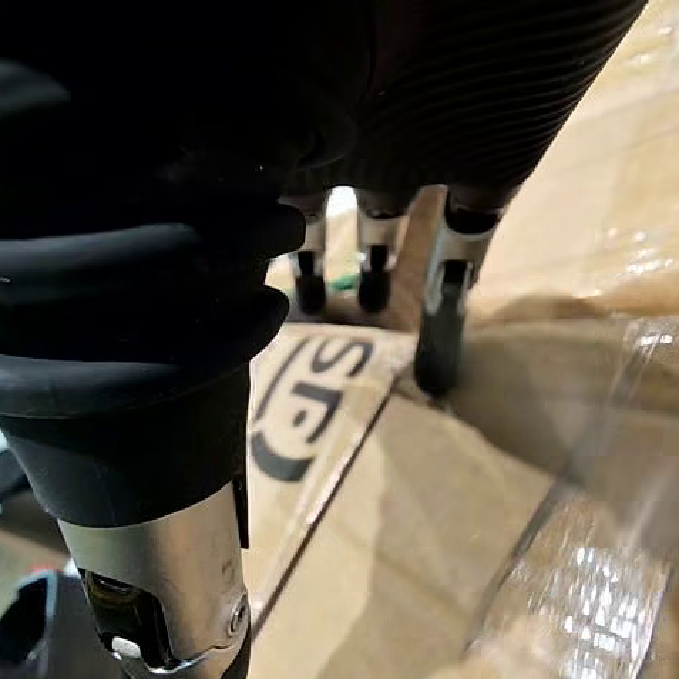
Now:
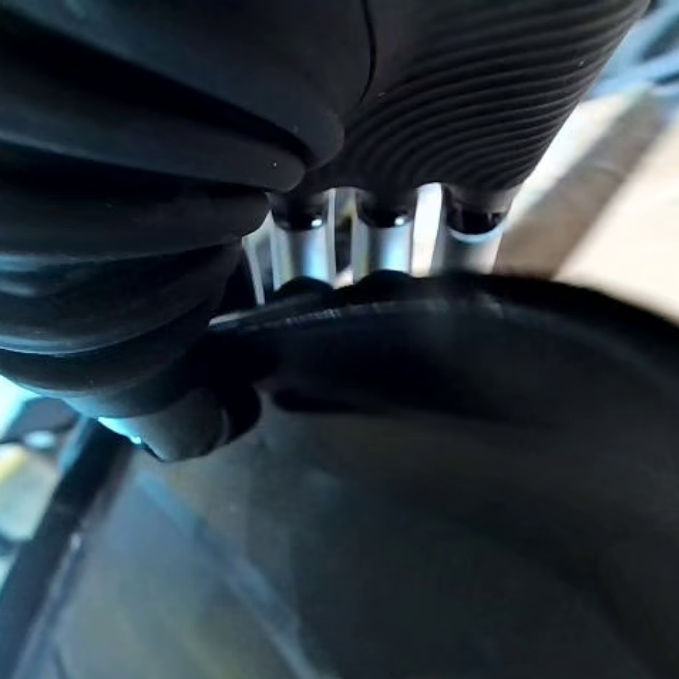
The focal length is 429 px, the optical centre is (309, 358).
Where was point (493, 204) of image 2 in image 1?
on the gripper
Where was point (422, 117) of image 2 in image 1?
on the gripper
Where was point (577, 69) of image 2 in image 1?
on the gripper
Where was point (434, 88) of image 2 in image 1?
on the gripper
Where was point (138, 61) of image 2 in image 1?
on the gripper
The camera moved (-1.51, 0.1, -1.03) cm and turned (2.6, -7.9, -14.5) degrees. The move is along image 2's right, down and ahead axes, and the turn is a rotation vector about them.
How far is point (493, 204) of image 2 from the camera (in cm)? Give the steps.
In image 1: it moves with the camera, so can't triangulate
Depth ≈ 9.9 cm
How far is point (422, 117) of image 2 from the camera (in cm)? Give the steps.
In image 1: it moves with the camera, so can't triangulate
Depth ≈ 7.1 cm
